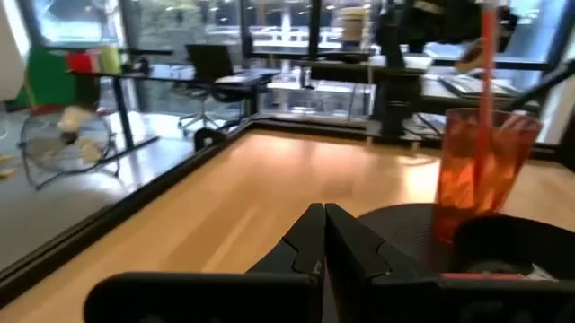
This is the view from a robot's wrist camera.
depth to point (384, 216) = 41.4 centimetres
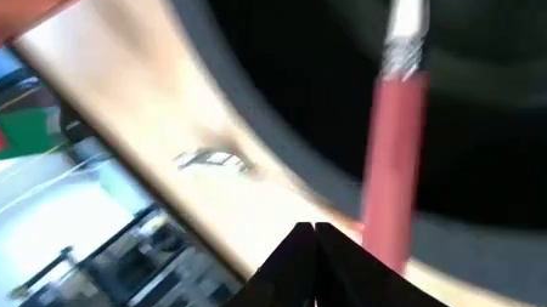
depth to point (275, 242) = 39.5 centimetres
